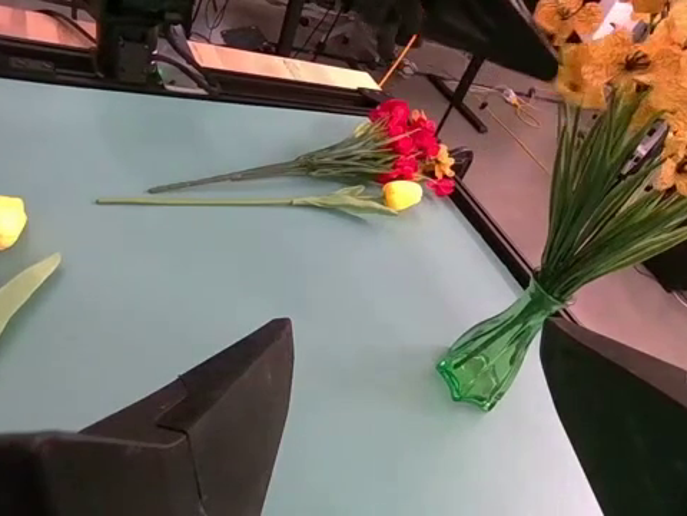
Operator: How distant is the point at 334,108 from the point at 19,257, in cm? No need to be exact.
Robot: 45 centimetres
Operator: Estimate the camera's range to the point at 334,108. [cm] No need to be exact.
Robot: 68 centimetres
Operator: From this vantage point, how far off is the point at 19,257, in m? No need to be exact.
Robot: 0.35 metres
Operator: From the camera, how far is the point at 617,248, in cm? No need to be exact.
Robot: 26 centimetres
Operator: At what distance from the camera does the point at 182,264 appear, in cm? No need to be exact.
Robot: 39 centimetres
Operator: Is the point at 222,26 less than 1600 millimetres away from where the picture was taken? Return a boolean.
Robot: False
